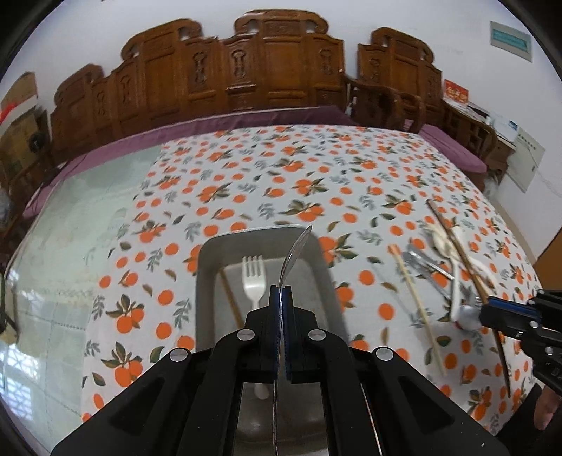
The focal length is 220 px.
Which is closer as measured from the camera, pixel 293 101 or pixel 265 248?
pixel 265 248

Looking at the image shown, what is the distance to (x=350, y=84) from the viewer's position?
873 mm

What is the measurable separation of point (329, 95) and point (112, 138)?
1.37m

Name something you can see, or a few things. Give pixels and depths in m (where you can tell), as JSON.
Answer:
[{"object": "brown chopstick", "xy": [230, 298], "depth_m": 0.227}, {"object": "white plastic fork", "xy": [254, 277], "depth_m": 0.232}, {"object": "grey tray", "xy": [207, 281], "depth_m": 0.216}, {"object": "metal spoon", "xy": [294, 253]}]

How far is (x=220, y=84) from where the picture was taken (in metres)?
0.93

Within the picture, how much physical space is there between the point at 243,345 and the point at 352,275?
0.662 feet

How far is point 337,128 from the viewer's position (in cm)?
56.4

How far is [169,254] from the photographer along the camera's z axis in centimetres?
26.9

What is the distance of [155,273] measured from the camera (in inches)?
9.81

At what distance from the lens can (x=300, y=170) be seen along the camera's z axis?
39.6 cm

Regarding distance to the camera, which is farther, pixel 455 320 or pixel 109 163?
pixel 109 163

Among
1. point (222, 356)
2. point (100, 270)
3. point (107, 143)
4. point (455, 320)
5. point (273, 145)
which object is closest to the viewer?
point (222, 356)

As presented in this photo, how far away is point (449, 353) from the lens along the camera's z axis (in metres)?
0.17

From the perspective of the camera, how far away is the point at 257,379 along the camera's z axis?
0.07 m

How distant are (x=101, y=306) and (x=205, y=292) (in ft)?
0.57

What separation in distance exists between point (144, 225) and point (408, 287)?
1.321 ft

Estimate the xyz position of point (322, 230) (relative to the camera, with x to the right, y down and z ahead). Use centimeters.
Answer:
(5.8, -1.0, 29.6)

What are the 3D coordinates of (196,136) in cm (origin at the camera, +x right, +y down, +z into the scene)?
(-23.9, -28.8, 53.0)
